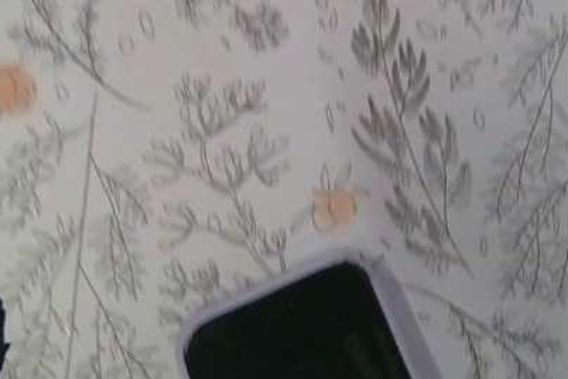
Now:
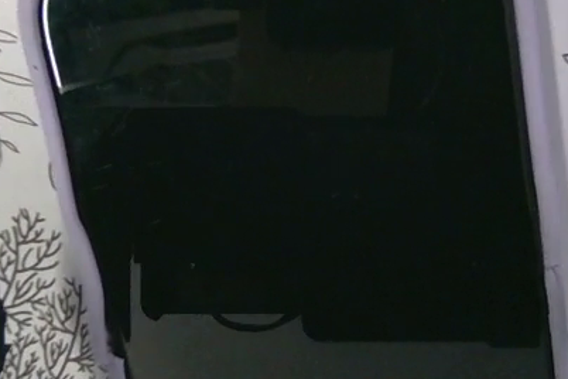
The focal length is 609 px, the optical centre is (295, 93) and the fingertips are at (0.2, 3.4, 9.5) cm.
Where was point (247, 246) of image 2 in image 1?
out of view
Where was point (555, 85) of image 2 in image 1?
[419, 331]
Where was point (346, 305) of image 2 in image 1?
out of view
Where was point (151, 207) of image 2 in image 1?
out of view
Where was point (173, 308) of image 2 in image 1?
out of view
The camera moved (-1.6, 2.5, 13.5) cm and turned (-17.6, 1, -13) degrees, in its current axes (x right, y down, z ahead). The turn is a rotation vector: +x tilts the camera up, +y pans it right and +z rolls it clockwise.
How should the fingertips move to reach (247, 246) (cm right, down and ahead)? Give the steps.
In image 1: out of view, so can't triangulate
Depth by eye ≈ 10.5 cm
Right of the camera = (x − centre x) × depth / focal length = (247 − 295) × 10.5 / 609 = -0.8 cm
Down from the camera = (y − centre y) × depth / focal length = (246 − 93) × 10.5 / 609 = 2.6 cm
From the fingertips = (right, down, depth) − fingertips = (-0.8, 2.6, 10.5) − (0.2, 3.4, 9.5) = (-1.0, -0.8, 1.0) cm
Would closing now pinch that exact spot? maybe
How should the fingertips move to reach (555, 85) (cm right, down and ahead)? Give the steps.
In image 1: (419, 331)
Lens distortion: small
Without the rotation = (419, 331) rotated by (17.6, -1, 13) degrees = (367, 152)
Parallax in x = 367 − 555 = -188 px
Pixels from centre = 367 − 295 = 72 px
Depth = (focal length × move right − pixels from centre × move ahead) / parallax = (609 × (-1.6) − 72 × 13.5) / (-188) = (-974.4 − 972) / (-188) = -1946.4 / (-188) = 10.4 cm
Right of the camera = (x − centre x) × depth / focal length = (555 − 295) × 10.4 / 609 = 4.4 cm
Down from the camera = (y − centre y) × depth / focal length = (85 − 93) × 10.4 / 609 = -0.1 cm
From the fingertips = (right, down, depth) − fingertips = (4.4, -0.1, 10.4) − (0.2, 3.4, 9.5) = (4.2, -3.5, 0.9) cm
Would closing now pinch that exact spot? no
